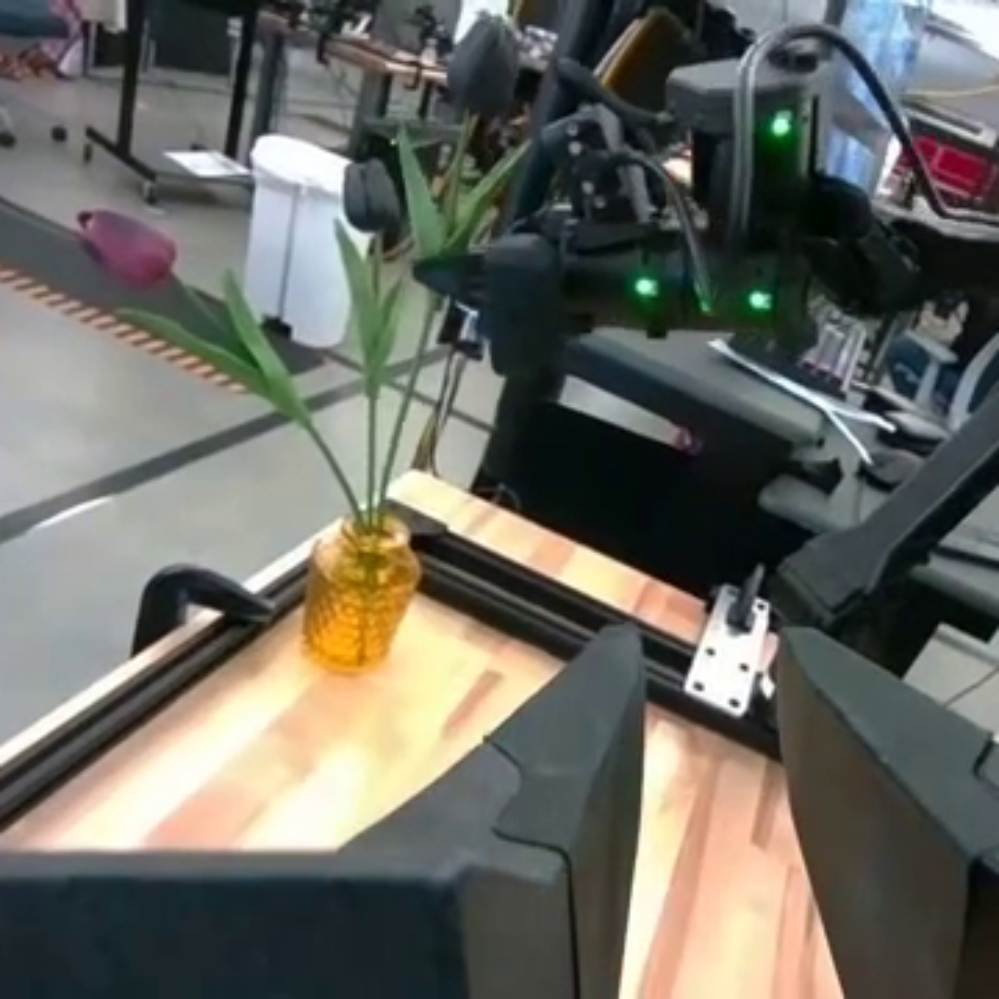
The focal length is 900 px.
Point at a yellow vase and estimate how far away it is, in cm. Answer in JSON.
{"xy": [362, 584], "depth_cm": 59.1}
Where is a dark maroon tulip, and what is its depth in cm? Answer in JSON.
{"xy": [129, 248], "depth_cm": 46.7}
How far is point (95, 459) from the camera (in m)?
2.150
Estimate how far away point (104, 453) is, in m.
2.174
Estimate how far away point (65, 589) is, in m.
1.745
